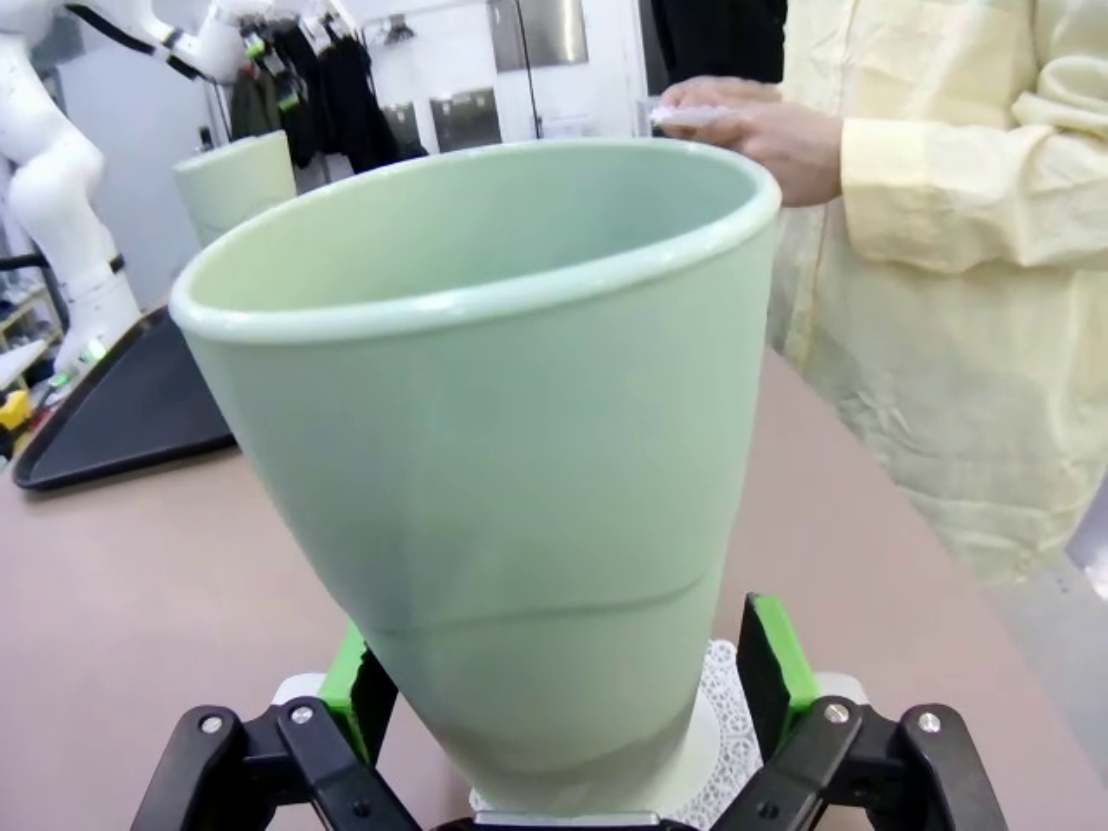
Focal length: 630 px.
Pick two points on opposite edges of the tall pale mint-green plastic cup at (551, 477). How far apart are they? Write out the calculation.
True size ≈ 6.3 cm
Opposite edges: (256, 467), (742, 485)
Size in the image = √((742 − 256)² + (485 − 467)²) = 486 px
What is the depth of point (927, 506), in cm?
48.2
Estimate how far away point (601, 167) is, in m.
0.112
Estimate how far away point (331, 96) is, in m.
3.318
